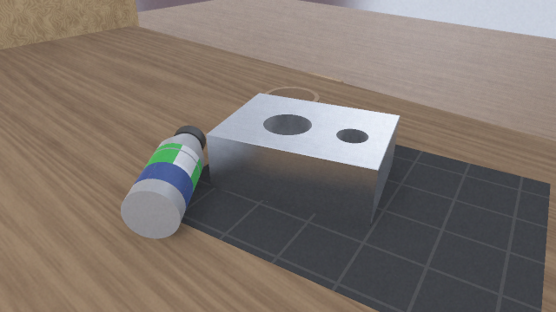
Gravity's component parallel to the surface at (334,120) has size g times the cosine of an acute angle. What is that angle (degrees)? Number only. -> 90
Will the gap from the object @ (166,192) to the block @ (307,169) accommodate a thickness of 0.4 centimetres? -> yes
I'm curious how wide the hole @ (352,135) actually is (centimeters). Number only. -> 2.6
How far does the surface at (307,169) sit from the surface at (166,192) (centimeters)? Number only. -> 10.4
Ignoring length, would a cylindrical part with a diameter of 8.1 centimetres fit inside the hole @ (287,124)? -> no
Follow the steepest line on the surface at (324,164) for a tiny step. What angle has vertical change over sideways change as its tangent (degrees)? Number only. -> 89
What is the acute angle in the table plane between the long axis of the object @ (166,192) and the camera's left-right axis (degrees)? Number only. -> 87
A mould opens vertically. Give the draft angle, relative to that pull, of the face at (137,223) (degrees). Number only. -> 0
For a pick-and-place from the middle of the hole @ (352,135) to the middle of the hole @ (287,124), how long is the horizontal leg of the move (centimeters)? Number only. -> 5.6
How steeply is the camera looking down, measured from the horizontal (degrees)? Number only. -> 30
